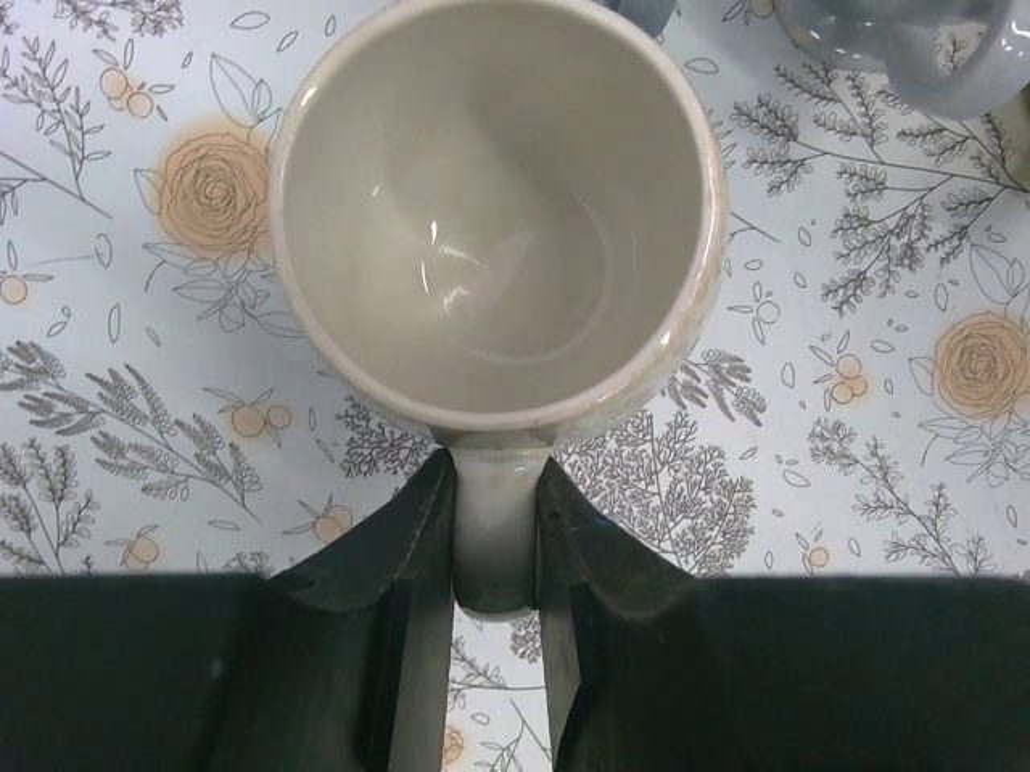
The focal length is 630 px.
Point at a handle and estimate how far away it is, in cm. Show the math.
Location: (494, 505)
Edge pixels: (499, 451), (499, 618)
Span in pixels = 618 - 451 = 167 px
Real span: about 3.4 cm
Distance from the camera = focal length * real span / span in pixels = 630 * 3.4 / 167 = 12.8 cm
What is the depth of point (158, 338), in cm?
21.6
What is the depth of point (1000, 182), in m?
0.22
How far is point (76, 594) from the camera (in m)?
0.03
